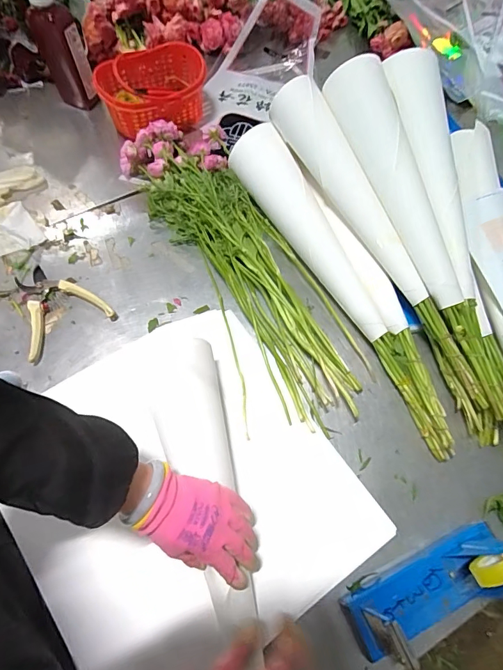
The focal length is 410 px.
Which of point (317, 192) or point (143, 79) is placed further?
point (143, 79)

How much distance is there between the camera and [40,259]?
0.672 meters

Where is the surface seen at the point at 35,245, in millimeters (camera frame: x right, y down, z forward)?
(-363, -151, 682)

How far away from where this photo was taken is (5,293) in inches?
25.32

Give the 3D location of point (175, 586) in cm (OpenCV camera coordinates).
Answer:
(-8.9, 29.5, 47.5)

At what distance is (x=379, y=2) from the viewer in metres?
0.903

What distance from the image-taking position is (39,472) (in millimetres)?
329

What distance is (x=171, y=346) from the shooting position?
0.606 meters

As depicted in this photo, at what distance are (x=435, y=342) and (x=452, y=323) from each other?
0.117 ft

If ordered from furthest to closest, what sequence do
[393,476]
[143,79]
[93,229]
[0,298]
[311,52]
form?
[311,52] > [143,79] > [93,229] > [0,298] > [393,476]

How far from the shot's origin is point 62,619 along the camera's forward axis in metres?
0.456

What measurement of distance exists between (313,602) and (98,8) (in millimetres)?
1055

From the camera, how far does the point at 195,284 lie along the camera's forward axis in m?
0.652

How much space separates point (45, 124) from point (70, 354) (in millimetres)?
545

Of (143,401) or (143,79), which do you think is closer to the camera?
(143,401)

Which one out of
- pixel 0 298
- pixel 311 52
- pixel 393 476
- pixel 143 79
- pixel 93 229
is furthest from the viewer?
pixel 311 52

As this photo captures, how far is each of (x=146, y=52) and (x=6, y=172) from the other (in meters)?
0.349

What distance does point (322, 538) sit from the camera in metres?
0.506

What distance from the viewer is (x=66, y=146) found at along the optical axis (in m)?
0.828

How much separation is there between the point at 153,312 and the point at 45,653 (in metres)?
0.422

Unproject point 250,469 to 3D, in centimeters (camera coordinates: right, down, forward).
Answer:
(-0.1, 17.8, 53.7)

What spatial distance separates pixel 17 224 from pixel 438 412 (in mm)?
730

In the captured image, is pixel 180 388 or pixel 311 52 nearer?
pixel 180 388
